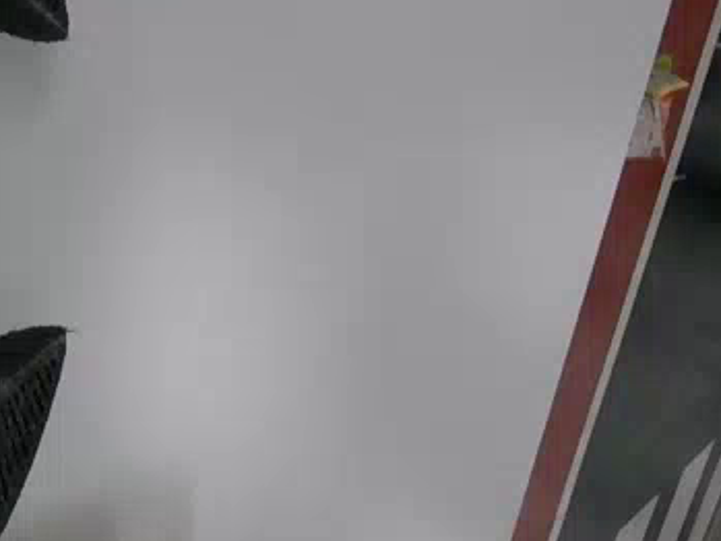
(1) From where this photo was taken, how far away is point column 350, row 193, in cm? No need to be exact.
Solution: approx. 35 cm
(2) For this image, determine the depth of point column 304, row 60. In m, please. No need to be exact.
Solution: approx. 0.30 m
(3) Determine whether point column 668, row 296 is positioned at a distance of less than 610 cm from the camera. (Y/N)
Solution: Y
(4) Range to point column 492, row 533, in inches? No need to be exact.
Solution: approx. 25 in
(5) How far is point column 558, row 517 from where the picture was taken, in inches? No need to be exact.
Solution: approx. 144 in
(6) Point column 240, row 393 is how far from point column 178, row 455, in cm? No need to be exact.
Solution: approx. 3 cm
